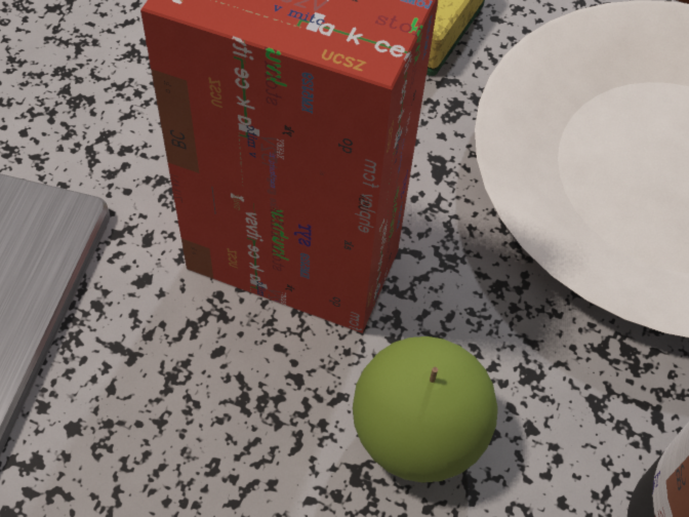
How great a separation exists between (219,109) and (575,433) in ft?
0.76

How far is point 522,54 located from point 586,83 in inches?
1.71

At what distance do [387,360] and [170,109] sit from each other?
0.14 meters

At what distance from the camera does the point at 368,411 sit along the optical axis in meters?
0.43

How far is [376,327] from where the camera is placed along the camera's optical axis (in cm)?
50.6

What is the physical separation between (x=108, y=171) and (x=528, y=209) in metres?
0.23

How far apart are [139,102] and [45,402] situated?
0.629 ft

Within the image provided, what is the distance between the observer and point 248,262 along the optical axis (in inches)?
19.18

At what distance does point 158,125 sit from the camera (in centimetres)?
57.0

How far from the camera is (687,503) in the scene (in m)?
0.39

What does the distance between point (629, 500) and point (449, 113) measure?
0.24 m

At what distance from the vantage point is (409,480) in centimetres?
46.4

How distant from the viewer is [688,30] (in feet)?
1.98

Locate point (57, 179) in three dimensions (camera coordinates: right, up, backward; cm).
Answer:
(-15.8, 4.4, -54.7)

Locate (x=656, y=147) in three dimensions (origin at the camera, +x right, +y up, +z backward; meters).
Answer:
(0.178, 0.064, -0.571)

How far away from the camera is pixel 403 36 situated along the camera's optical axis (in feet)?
1.19

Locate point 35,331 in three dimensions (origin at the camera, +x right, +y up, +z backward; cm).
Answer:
(-15.1, -3.6, -48.3)

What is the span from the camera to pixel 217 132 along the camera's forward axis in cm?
40.9
